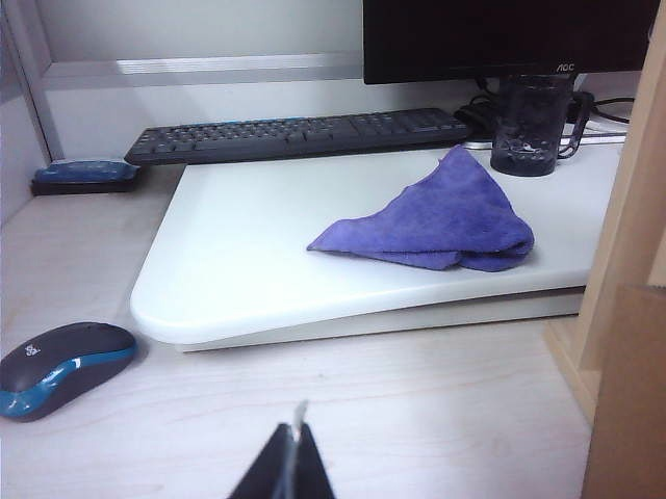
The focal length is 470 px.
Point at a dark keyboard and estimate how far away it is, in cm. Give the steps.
Location: (289, 137)
Edge pixels: (131, 148), (465, 126)
Apparent size = sqrt((465 - 131)**2 + (148 - 126)**2) = 335 px
True size ~ 43.6 cm
Distance from the camera = focal length * true size / apparent size = 470 * 43.6 / 335 = 61.2 cm
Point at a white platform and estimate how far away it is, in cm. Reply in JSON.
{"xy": [230, 274], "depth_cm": 37.4}
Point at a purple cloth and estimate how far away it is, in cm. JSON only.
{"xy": [452, 218], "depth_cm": 37.7}
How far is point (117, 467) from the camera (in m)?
0.289
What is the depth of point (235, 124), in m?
0.695
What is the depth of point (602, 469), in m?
0.236
